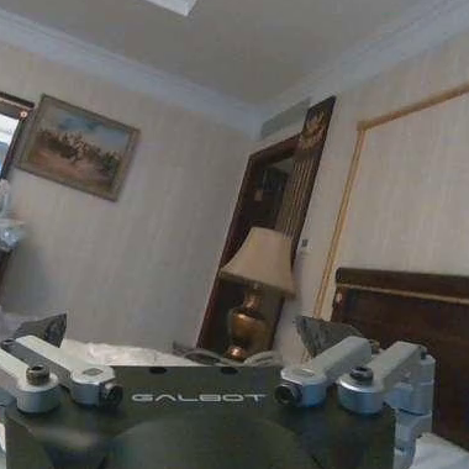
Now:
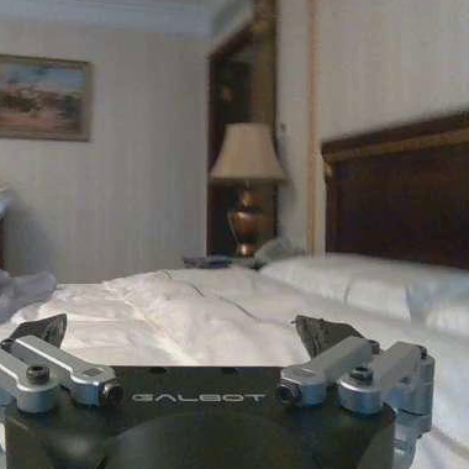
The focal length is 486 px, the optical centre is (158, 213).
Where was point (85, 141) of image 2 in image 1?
[112, 200]
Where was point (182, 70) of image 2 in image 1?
[222, 162]
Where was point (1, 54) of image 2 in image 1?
[60, 101]
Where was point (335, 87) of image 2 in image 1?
[363, 219]
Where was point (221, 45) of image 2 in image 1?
[266, 148]
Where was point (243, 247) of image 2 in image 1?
[235, 349]
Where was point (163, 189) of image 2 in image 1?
[172, 268]
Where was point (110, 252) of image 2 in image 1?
[103, 314]
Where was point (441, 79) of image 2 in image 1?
[468, 243]
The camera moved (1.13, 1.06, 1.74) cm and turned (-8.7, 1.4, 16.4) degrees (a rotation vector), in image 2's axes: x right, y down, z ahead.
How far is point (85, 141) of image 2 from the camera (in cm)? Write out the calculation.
In image 1: (112, 200)
Lens distortion: small
With the camera's turn undone = (112, 200) rotated by (8.7, -1.4, -16.4) degrees = (87, 142)
Disparity in x = 87 - 85 = 2 px, too small to triangulate
Estimated depth ≈ 355.8 cm
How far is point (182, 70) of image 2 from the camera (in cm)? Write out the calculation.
In image 1: (222, 162)
Lens distortion: small
With the camera's turn undone = (222, 162) rotated by (8.7, -1.4, -16.4) degrees = (184, 72)
Disparity in x = 184 - 182 = 2 px, too small to triangulate
Estimated depth ≈ 372.2 cm
